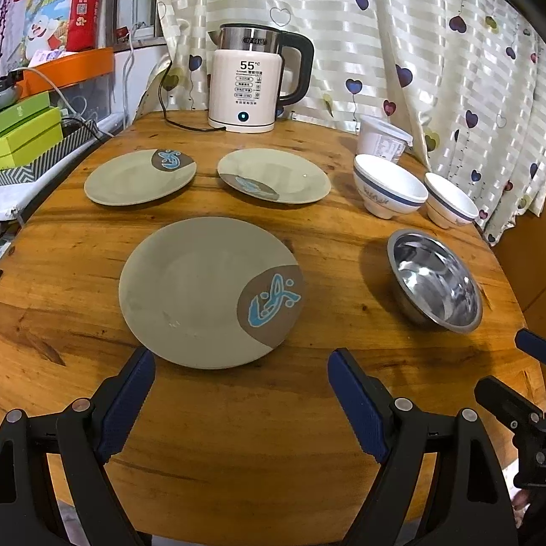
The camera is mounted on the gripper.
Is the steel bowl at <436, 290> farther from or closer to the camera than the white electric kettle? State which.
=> Closer.
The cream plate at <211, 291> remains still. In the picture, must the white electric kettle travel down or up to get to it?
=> Down.
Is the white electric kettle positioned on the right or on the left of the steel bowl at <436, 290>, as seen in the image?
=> Left.
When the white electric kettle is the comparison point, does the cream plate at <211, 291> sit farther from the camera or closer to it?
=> Closer.
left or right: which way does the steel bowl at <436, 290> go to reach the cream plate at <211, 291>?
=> Left.
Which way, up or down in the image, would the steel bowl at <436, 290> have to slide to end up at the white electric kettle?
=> Up.
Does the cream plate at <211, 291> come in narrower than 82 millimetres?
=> No.
